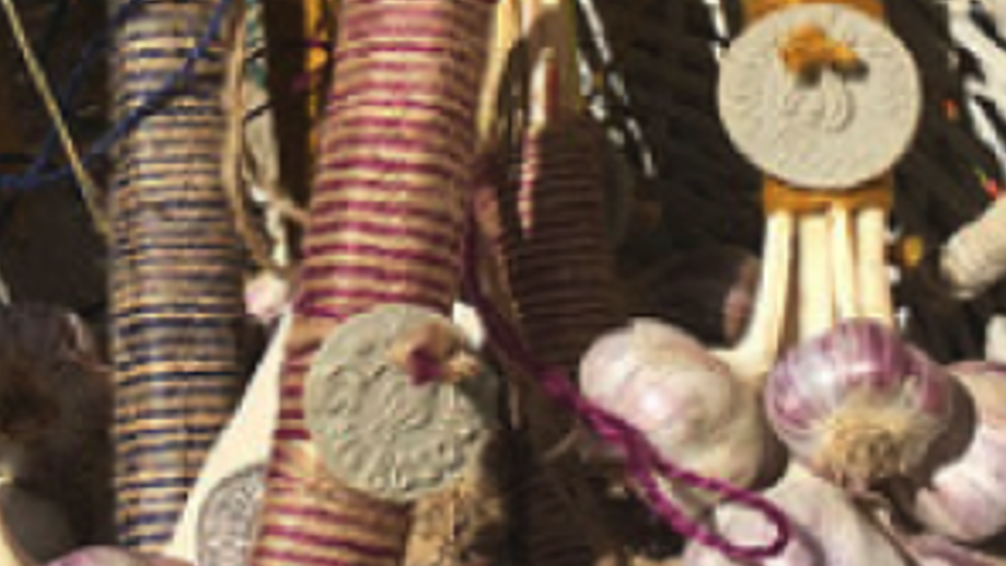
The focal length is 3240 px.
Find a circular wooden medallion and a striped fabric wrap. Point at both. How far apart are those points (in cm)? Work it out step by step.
Circular wooden medallion: pixel (397, 404), depth ≈ 65.1 cm
Striped fabric wrap: pixel (370, 264), depth ≈ 67.5 cm
Offset across the image ≈ 2.6 cm
Depth offset = 67.5 - 65.1 = 2.4 cm
Total distance = √(offset across the image² + depth offset²) = √(2.6² + 2.4²) = 3.5 cm
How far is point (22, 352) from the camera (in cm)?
79.3
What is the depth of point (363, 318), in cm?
65.8
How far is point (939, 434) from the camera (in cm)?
71.7
